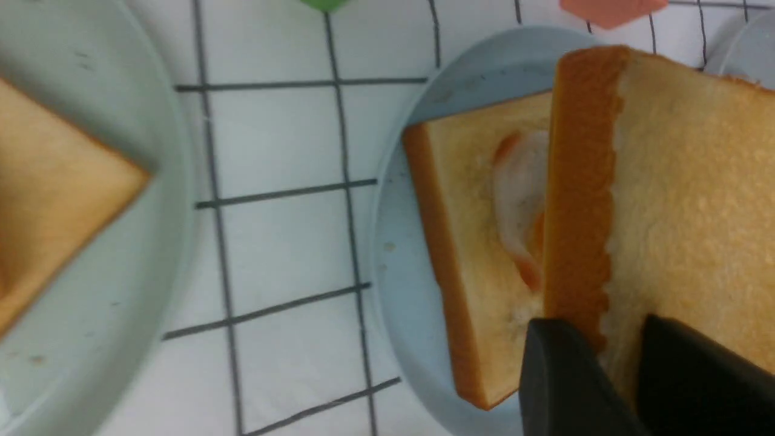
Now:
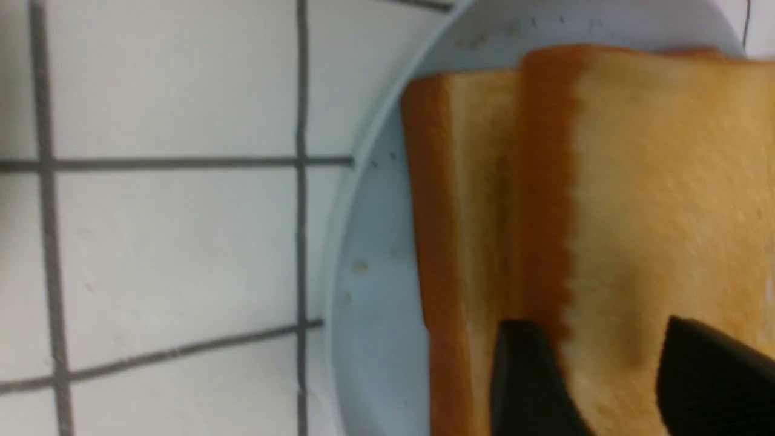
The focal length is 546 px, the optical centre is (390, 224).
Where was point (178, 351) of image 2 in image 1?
[289, 303]
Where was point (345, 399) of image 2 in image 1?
[390, 330]
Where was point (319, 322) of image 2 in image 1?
[369, 284]
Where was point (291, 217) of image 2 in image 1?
[344, 220]
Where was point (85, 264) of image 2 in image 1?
[237, 255]
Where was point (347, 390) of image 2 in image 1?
[391, 325]
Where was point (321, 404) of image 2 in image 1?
[376, 336]
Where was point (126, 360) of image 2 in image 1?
[262, 309]
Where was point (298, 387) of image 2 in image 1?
[360, 327]
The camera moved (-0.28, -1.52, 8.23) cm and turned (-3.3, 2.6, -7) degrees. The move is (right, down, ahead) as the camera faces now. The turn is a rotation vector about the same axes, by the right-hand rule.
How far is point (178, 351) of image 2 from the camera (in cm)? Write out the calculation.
Match in image 1: (289, 303)
Lens distortion: small
Without the rotation = (289, 303) rotated by (3.3, -2.6, 7) degrees = (257, 257)
Disparity in y = 257 - 351 = -94 px
Pixels from centre = 257 - 224 = 33 px
Depth = (focal length * move down - pixels from centre * move ahead) / disparity = (546 * (-1.52) - 33 * 8.23) / (-94) = (-829.92 - 271.59) / (-94) = -1101.51 / (-94) = 11.7 cm
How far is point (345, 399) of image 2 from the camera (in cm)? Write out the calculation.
Match in image 1: (390, 330)
Lens distortion: small
Without the rotation = (390, 330) rotated by (3.3, -2.6, 7) degrees = (354, 296)
Disparity in y = 296 - 399 = -103 px
Pixels from centre = 296 - 224 = 72 px
Depth = (focal length * move down - pixels from centre * move ahead) / disparity = (546 * (-1.52) - 72 * 8.23) / (-103) = (-829.92 - 592.56) / (-103) = -1422.48 / (-103) = 13.8 cm
